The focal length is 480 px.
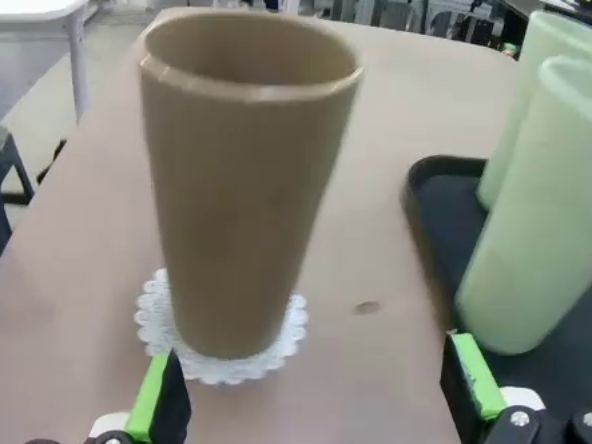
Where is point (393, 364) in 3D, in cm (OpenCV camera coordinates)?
(5.5, 8.1, 26.4)

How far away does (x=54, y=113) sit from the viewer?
214.5 centimetres

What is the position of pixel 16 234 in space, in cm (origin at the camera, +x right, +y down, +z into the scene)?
(-19.3, 1.1, 29.7)

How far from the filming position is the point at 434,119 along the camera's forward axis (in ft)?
1.640

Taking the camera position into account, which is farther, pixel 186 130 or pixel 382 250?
pixel 382 250

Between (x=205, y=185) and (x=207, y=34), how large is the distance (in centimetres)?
7.3

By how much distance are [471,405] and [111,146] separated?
35.4 centimetres

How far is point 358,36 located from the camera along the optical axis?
686 millimetres

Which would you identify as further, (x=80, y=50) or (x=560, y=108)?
(x=80, y=50)

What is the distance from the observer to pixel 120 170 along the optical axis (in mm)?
363

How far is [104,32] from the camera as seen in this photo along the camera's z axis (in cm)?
298.3

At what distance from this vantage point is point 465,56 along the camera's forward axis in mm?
695

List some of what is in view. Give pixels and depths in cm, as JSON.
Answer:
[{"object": "tan-brown cup", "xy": [243, 185], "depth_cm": 16.7}, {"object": "lacy white coaster", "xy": [214, 368], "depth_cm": 24.8}]

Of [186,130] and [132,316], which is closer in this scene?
[186,130]

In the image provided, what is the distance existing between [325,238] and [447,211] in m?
0.108

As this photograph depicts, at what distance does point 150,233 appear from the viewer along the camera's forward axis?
31.7cm

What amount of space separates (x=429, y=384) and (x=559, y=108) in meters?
0.162

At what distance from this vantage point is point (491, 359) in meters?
0.270
